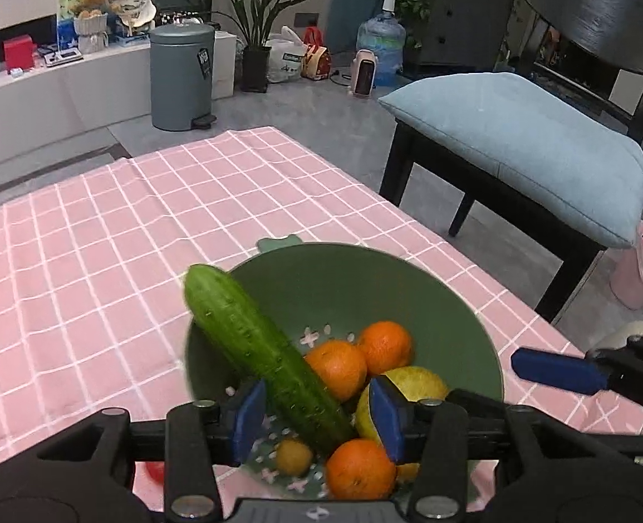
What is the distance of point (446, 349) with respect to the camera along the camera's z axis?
11.57 inches

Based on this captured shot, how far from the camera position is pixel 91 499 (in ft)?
0.17

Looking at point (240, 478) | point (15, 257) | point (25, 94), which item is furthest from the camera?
point (25, 94)

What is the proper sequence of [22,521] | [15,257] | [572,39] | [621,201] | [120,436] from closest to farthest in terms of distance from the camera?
[22,521] → [120,436] → [15,257] → [621,201] → [572,39]

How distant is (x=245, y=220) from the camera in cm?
45.2

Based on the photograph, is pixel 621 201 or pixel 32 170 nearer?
pixel 621 201

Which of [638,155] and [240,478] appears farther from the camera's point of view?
[638,155]

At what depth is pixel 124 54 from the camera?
4.382 feet

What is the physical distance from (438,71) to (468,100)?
2.35m

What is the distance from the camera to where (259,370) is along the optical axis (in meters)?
0.23

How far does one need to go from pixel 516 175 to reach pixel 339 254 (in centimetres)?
35.3

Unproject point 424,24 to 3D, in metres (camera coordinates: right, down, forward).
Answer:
(0.641, -1.487, 2.244)

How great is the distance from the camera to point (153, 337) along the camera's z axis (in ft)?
1.04

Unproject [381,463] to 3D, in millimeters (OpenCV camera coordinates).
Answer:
(35, 117, 220)

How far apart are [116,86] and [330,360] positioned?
1.58 m

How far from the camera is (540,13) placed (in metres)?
0.71

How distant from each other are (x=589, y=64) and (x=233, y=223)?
4.20 metres

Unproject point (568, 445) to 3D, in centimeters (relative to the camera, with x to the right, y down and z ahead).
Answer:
(5.4, 3.9, 7.2)

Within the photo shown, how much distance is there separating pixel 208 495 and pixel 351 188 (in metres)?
0.50

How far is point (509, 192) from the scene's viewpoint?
0.57 m

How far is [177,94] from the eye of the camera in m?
1.41

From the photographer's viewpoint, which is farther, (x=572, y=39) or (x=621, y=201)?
(x=572, y=39)

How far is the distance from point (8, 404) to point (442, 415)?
319 millimetres
